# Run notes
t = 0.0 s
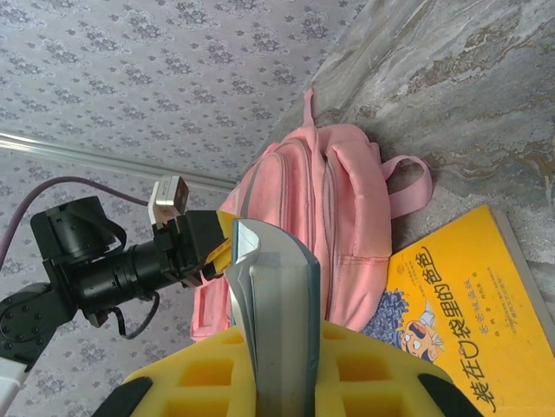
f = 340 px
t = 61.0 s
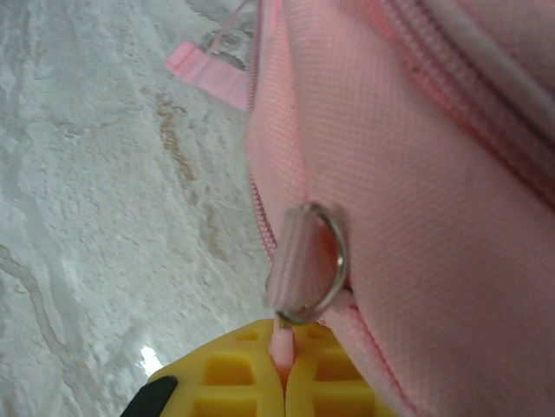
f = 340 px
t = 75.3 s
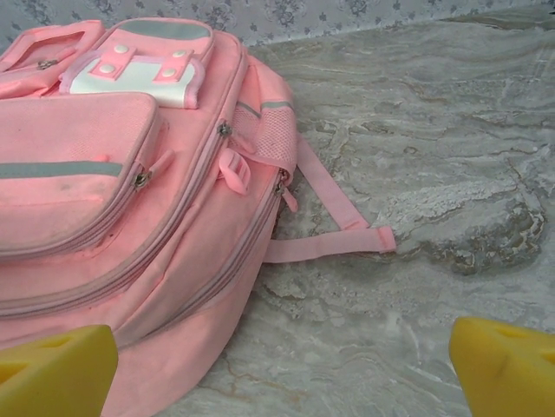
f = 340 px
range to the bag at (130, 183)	216mm
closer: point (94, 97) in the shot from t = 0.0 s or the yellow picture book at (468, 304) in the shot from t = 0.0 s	the yellow picture book at (468, 304) in the shot from t = 0.0 s
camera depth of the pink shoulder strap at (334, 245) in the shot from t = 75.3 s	327mm
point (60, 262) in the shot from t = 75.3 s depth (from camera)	204mm
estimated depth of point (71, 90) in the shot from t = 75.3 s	290mm
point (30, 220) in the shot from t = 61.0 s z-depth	212mm
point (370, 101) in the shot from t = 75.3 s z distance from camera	437mm
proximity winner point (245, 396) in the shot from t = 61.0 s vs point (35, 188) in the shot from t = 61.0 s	point (245, 396) in the shot from t = 61.0 s
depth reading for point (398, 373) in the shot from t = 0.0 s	64mm
